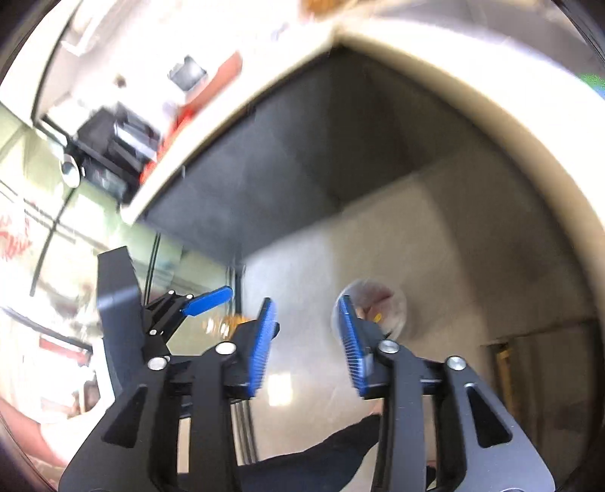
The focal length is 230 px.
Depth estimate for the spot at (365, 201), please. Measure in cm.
The spot at (365, 201) sits about 99.1 centimetres away.
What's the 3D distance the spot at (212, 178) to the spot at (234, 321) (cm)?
Close to 62.3 centimetres.
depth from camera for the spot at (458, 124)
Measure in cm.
Depth: 23.0 centimetres.
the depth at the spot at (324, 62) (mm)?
It's about 466 millimetres away.
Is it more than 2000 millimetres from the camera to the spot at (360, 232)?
No.
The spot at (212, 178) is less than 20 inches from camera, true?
No.
